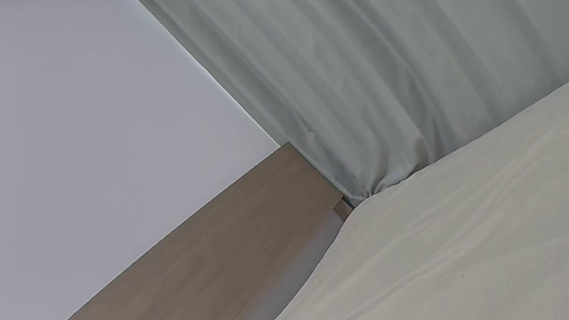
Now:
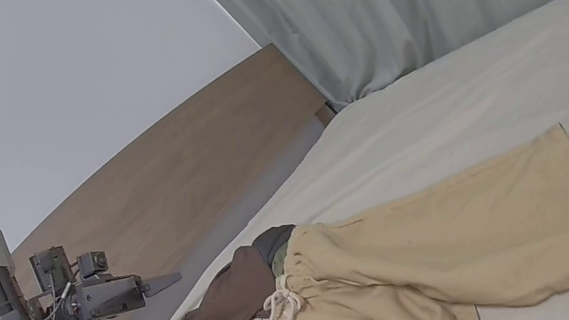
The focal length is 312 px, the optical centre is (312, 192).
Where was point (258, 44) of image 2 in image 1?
[276, 143]
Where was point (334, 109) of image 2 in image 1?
[351, 204]
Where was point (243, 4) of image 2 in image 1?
[261, 106]
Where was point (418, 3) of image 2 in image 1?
[426, 103]
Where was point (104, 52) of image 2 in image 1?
[131, 153]
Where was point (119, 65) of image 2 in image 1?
[145, 167]
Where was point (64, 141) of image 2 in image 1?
[92, 239]
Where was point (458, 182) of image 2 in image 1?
[469, 310]
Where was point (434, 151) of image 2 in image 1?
[447, 270]
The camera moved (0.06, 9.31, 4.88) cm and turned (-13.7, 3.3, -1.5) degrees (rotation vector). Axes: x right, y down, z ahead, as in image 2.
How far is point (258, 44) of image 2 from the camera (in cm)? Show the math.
Same point in image 1: (276, 143)
Lens distortion: too large to triangulate
Depth by eye ~ 142.9 cm
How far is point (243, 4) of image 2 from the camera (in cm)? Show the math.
Same point in image 1: (261, 106)
Lens distortion: too large to triangulate
Depth by eye ~ 128.3 cm
